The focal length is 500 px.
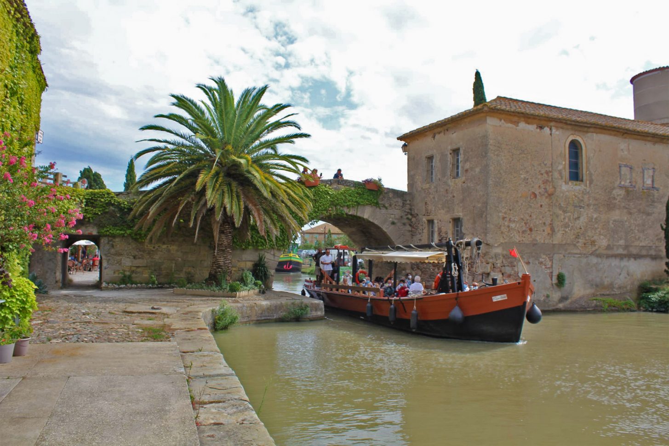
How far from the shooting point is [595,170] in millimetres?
18875

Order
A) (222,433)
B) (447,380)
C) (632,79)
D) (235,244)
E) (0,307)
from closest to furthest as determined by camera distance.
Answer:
(222,433)
(0,307)
(447,380)
(235,244)
(632,79)

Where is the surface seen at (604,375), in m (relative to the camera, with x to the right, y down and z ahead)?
(4.60, 2.59, 8.52)

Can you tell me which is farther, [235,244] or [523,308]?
[235,244]

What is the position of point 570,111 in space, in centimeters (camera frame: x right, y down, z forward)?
(945, -446, 2003)

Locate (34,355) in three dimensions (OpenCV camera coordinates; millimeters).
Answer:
(-3206, 1414, 5359)

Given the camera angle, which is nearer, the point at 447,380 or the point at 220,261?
the point at 447,380

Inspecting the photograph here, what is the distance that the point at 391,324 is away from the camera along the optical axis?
1366 cm

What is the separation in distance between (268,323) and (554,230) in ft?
36.3

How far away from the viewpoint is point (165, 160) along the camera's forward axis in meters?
14.7

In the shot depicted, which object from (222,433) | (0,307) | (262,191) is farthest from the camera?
(262,191)

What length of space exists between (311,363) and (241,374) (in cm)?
147

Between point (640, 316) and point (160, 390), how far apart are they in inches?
711

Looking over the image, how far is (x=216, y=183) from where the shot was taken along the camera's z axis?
13789 millimetres

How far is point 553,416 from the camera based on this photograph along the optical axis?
6.27 m

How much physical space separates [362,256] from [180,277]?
6.26 meters

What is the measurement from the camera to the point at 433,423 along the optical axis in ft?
19.3

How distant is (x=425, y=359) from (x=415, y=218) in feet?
38.5

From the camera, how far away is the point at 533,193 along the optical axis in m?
17.8

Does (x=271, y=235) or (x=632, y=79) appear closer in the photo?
(x=271, y=235)

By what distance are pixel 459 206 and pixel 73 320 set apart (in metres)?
13.7

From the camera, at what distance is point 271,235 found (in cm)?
1499

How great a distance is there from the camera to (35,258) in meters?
15.7
